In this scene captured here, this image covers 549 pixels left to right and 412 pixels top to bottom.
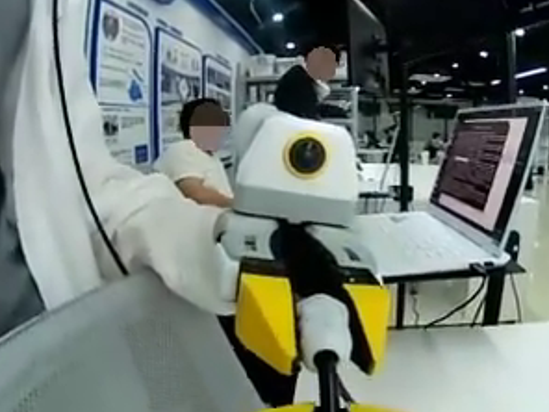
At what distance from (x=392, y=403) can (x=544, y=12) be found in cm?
56.4

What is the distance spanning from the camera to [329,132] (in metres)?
0.229

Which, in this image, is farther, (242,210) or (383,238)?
(383,238)

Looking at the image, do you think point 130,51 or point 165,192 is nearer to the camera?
point 165,192

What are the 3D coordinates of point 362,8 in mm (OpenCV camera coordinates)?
(327, -806, 1414)

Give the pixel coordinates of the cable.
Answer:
[329,388]

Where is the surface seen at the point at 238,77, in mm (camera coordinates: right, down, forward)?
(-447, -1484, 4354)

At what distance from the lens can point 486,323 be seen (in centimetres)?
66.7

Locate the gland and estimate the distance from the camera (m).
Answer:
(321, 329), 0.146 m

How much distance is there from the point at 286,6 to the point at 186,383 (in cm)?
481.6

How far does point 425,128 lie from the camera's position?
425.1 cm

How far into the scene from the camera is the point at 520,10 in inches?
16.86

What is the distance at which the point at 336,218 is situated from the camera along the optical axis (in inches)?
9.39

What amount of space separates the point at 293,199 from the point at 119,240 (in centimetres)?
16.6

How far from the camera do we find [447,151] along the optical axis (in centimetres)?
79.1

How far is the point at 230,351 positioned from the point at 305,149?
24.8cm

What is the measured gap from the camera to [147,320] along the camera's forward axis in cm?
30.9

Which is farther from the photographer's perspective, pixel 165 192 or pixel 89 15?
pixel 89 15

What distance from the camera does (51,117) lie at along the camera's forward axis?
0.889ft
